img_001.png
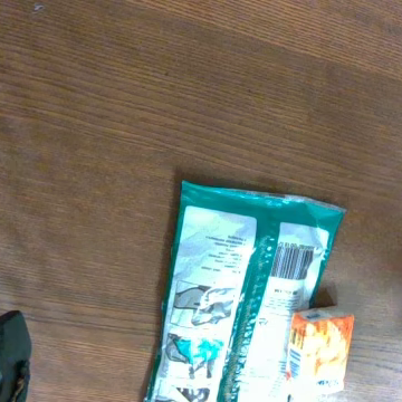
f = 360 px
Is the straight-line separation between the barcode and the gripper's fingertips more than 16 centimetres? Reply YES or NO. YES
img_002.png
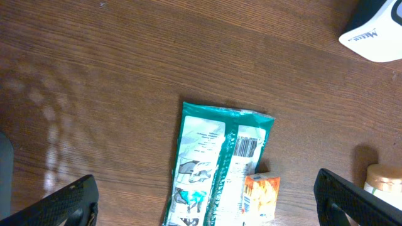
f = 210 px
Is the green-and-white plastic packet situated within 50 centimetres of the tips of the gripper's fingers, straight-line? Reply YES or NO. YES
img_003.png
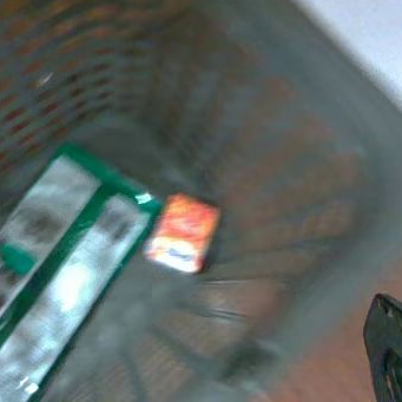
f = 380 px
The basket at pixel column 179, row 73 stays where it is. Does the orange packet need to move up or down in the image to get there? up
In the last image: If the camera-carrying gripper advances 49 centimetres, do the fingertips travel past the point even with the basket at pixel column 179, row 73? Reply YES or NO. YES
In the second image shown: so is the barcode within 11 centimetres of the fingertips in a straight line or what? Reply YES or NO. NO
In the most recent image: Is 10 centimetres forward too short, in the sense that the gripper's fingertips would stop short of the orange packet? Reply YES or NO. YES
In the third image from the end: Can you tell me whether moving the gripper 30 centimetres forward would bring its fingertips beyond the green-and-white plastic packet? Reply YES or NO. YES
